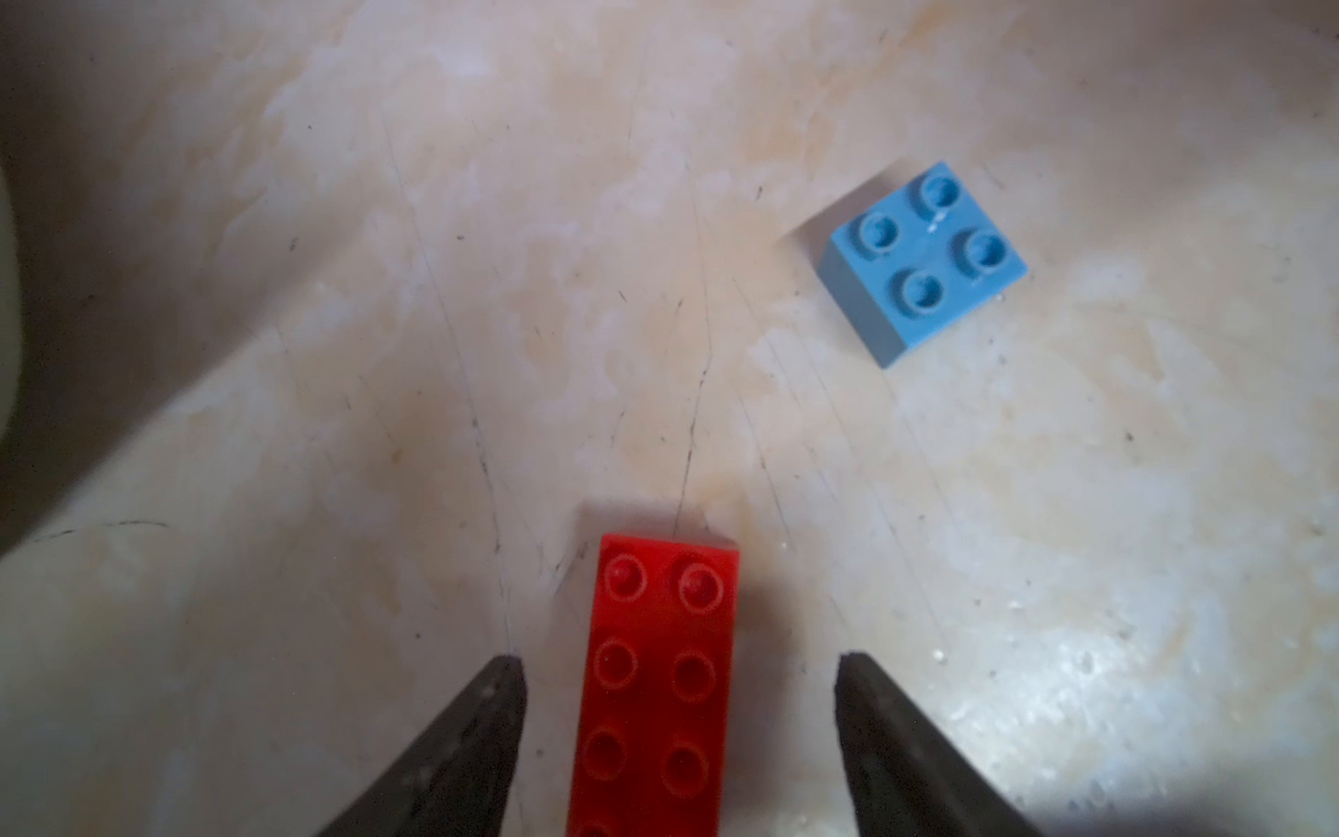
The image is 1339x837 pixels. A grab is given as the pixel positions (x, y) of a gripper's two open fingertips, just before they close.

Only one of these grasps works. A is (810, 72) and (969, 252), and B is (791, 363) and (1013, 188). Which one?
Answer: B

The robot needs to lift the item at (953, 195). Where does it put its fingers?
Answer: [[814, 338], [997, 218]]

